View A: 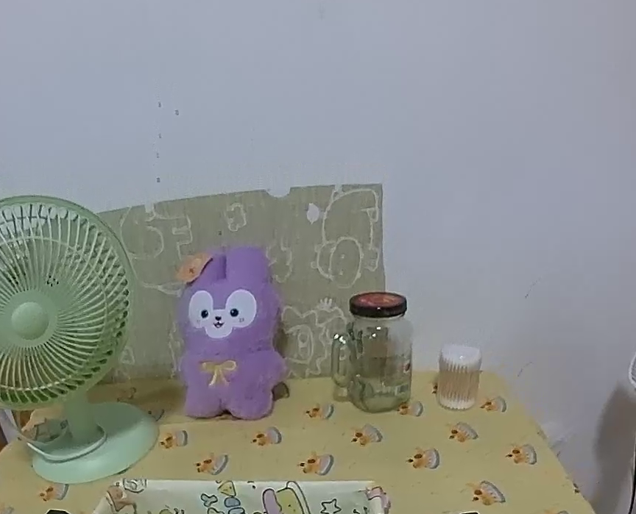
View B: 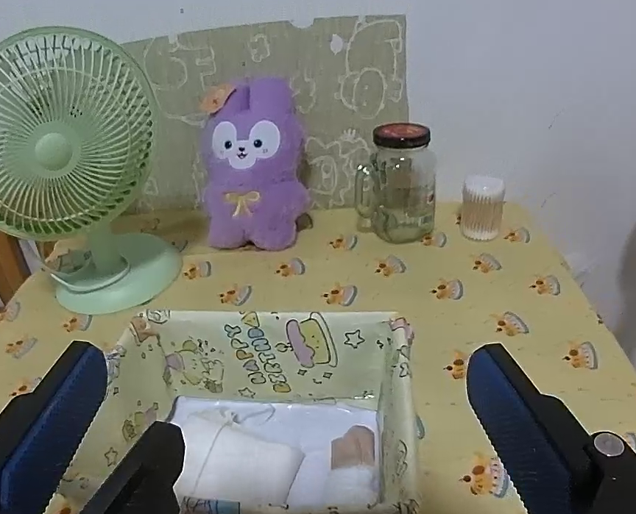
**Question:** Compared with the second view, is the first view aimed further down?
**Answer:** no

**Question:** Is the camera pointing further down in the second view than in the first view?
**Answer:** yes

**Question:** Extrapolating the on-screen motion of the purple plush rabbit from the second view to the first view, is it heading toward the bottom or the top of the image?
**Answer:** the bottom

